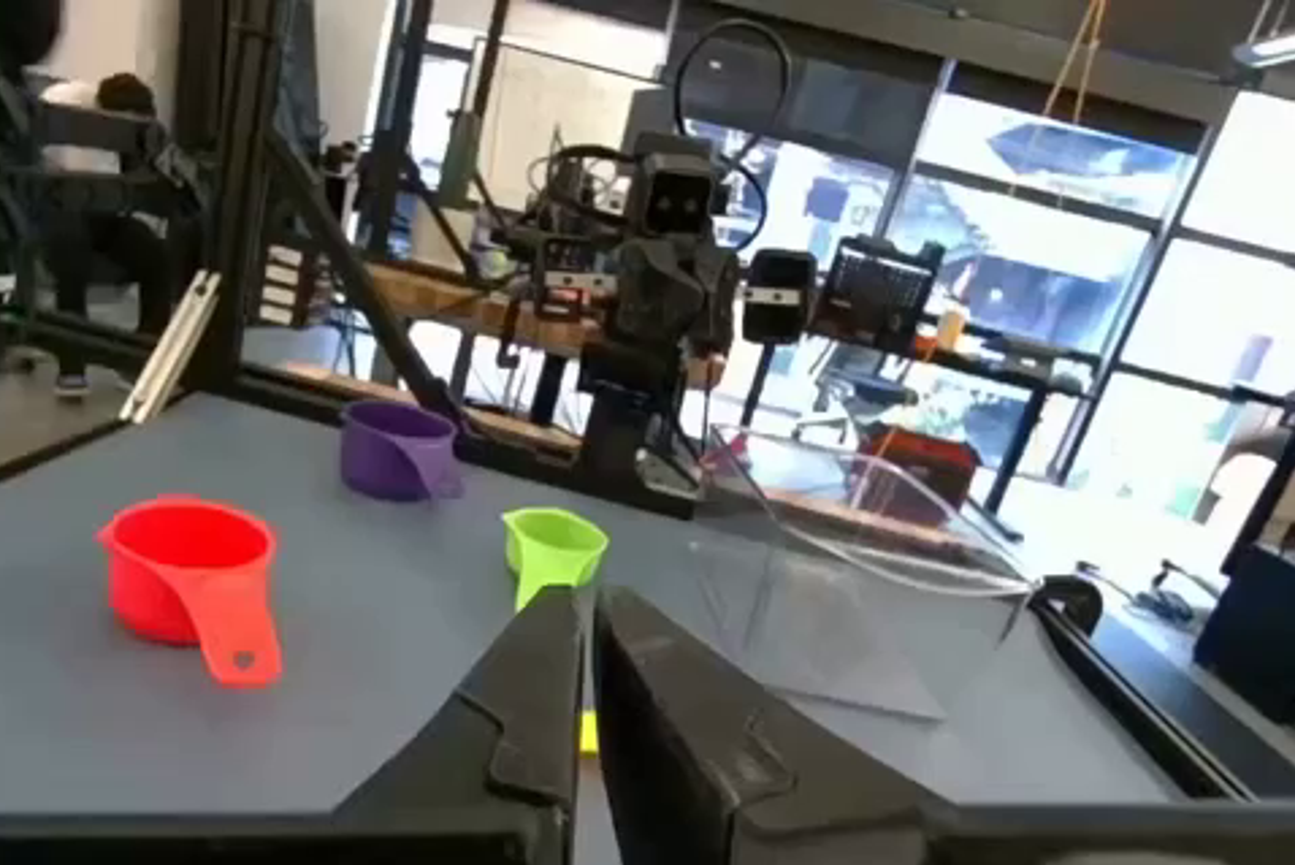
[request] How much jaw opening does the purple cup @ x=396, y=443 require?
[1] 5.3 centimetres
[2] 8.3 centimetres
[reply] [2] 8.3 centimetres
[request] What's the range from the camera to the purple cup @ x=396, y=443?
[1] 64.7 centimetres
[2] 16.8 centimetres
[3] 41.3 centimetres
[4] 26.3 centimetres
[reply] [1] 64.7 centimetres
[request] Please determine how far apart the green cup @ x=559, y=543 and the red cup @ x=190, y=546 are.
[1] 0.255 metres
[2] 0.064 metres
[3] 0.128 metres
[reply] [1] 0.255 metres
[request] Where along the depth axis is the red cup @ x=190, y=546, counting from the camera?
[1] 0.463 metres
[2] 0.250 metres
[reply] [1] 0.463 metres
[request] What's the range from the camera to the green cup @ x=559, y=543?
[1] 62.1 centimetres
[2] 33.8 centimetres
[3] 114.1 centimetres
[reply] [1] 62.1 centimetres
